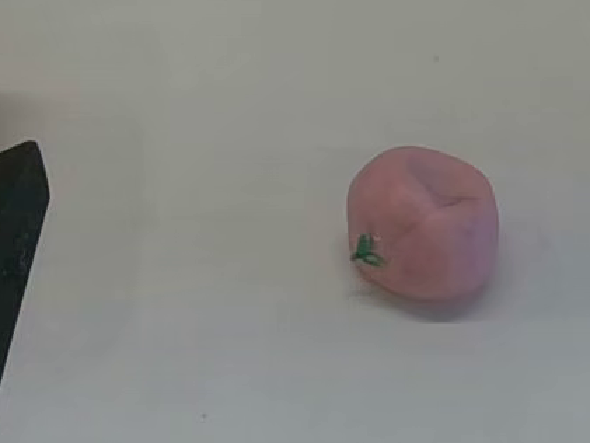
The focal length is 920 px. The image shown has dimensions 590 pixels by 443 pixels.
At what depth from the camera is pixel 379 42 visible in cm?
51.4

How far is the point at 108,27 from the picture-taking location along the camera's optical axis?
519 millimetres

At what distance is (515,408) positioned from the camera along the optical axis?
0.35 m

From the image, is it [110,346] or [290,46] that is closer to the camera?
[110,346]

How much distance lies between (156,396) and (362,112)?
19.5 centimetres

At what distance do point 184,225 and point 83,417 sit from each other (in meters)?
0.11

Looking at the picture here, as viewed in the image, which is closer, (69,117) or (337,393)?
(337,393)

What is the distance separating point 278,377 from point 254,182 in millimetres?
110

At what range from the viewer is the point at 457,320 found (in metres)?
0.38

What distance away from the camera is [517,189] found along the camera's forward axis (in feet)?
1.42

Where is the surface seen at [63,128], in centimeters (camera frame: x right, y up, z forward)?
(-11.8, 4.7, 45.4)

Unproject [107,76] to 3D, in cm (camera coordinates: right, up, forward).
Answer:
(-10.2, 7.8, 48.6)

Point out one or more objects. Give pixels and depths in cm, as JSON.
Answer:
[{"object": "peach", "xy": [422, 225], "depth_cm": 35.8}]

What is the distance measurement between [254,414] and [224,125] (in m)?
0.17

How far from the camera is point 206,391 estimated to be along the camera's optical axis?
34.7cm

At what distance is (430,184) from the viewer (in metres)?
0.37

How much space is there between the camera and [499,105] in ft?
1.56
